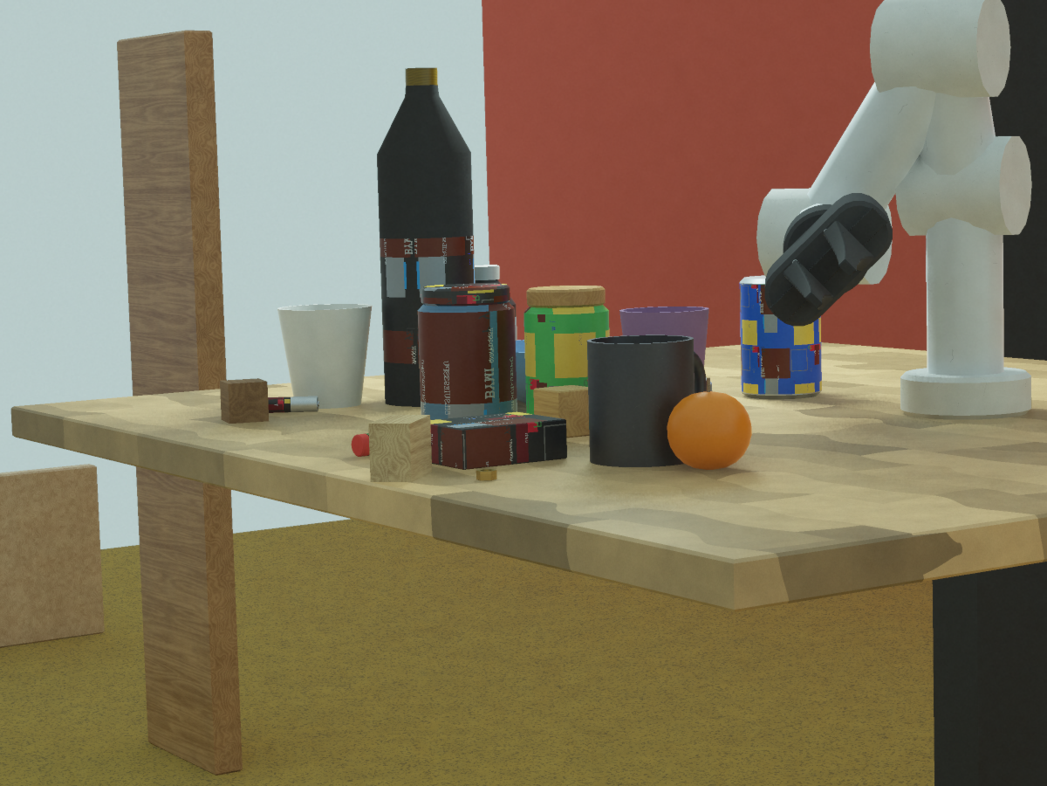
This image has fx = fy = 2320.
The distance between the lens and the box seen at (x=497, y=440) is 1.7 m.
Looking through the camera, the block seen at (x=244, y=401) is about 2.0 m away.
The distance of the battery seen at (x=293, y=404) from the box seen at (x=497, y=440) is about 0.4 m.
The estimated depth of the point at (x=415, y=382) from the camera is 2.1 m.
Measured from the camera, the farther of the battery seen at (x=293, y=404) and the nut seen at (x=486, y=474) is the battery.
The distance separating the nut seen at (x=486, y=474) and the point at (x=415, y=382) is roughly 0.5 m.
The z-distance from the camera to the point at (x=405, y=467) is 1.6 m.
